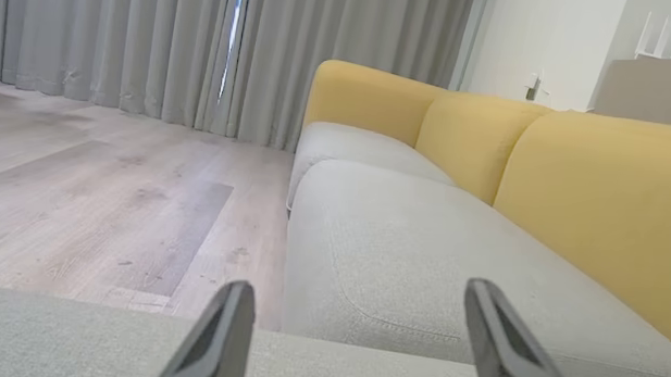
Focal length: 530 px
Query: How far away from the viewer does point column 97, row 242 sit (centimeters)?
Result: Roughly 144.2 centimeters.
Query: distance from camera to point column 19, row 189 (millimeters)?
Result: Roughly 1698 millimeters.
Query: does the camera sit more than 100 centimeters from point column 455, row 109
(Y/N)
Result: Y.
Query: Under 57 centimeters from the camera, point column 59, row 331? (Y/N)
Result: Y.
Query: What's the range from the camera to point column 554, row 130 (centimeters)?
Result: Roughly 148.4 centimeters.
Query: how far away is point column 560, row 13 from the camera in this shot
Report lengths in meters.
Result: Roughly 2.306 meters.
